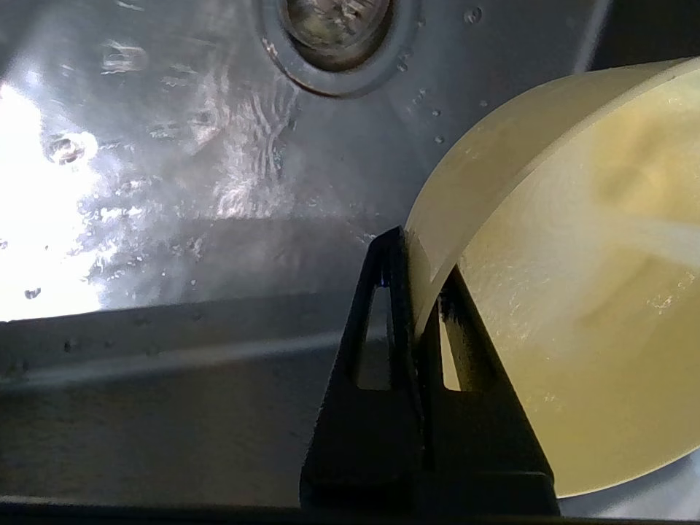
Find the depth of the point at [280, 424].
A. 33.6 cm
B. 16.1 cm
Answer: A
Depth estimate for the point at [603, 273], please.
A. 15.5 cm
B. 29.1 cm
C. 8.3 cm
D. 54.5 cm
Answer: A
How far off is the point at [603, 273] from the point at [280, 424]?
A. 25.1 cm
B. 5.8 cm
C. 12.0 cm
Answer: A
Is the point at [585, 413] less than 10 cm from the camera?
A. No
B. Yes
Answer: A
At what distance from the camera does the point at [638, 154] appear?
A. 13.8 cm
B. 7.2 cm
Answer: A
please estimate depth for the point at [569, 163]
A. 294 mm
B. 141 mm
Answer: B
